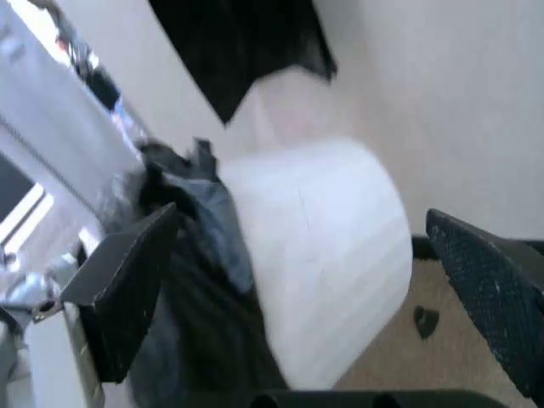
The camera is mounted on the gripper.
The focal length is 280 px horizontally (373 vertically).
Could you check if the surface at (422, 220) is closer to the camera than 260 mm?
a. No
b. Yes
a
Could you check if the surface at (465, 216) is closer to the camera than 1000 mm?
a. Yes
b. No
a
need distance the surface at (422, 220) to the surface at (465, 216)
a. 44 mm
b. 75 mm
b
